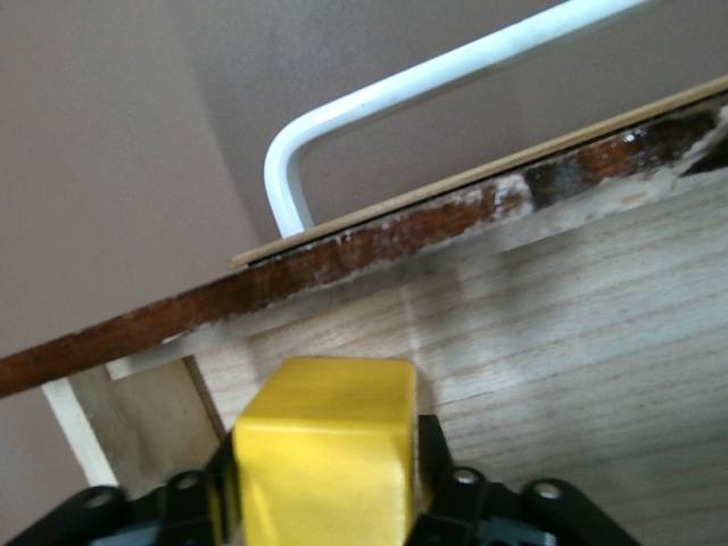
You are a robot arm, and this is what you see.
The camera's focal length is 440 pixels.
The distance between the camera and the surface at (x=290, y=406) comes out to 131 mm.
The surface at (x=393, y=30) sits 240 mm from the camera.
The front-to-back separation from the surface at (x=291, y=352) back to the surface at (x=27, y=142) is 110 mm.
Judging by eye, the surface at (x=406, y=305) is 159 mm from the camera.
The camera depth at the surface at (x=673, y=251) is 143 mm.
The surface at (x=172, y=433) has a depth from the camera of 155 mm.
